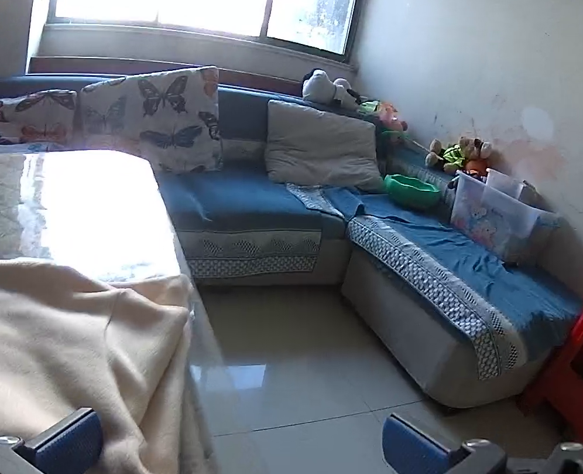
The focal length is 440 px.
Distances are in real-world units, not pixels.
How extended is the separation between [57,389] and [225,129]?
78.48 inches

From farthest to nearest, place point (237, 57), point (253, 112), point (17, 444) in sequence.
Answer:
point (237, 57), point (253, 112), point (17, 444)

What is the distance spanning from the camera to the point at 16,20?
1553 mm

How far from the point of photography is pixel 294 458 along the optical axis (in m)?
0.98

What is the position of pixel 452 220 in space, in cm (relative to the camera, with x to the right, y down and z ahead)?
(72.4, -9.3, 188.0)

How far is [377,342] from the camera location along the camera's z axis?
1559 millimetres

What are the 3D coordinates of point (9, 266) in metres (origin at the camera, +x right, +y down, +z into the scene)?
(-0.168, 0.012, 0.222)

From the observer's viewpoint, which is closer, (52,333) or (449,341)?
(52,333)

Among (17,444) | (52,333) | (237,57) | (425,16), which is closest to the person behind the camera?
(17,444)

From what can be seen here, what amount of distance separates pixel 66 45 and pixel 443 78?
217.8 cm

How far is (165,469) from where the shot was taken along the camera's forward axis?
0.13 m

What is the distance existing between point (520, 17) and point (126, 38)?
2.18 metres

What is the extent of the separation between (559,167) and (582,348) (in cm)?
80.0

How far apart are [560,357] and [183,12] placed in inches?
108.70

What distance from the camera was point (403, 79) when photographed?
2.59m

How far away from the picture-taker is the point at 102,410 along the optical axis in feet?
0.46

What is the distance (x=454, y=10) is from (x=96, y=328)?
2.61 meters

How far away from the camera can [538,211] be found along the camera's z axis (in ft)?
5.00

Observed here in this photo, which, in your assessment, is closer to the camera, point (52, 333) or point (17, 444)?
point (17, 444)

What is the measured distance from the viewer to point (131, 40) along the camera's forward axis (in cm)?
236.1

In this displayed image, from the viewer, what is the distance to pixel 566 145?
63.16 inches

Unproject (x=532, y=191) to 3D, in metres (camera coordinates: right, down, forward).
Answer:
(1.024, -0.228, 1.653)

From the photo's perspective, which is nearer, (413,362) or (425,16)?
(413,362)
